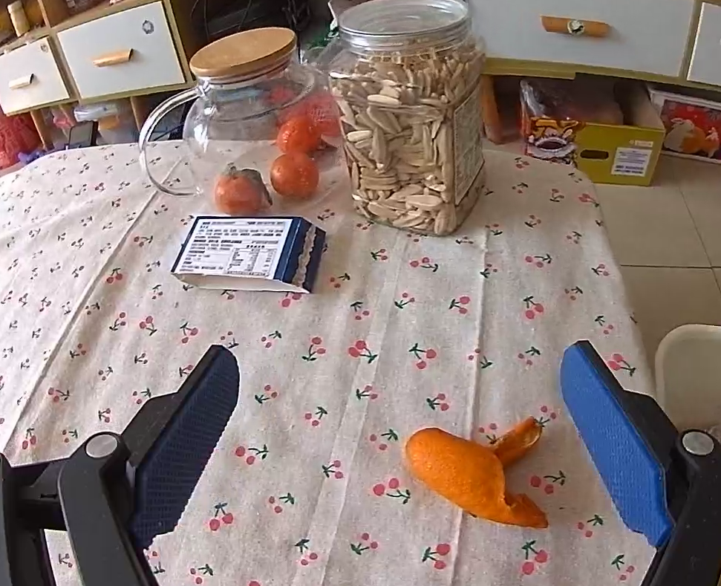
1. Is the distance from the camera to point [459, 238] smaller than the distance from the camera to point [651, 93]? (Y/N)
Y.
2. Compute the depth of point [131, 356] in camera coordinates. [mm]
~291 mm.
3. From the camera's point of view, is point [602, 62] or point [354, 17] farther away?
Point [602, 62].
